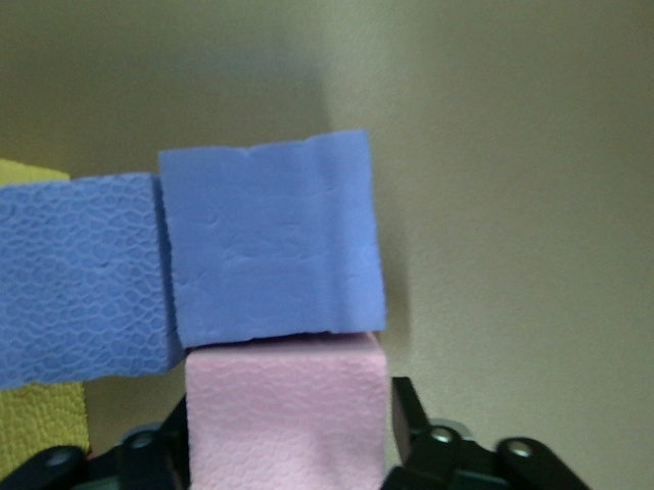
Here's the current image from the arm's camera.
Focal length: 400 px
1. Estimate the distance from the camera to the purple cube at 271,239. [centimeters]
11.6 cm
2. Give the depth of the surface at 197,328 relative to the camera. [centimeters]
11.6 cm
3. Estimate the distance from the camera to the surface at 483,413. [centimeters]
18.4 cm
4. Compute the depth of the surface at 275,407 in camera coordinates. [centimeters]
11.2 cm
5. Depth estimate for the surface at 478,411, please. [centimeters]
18.4 cm
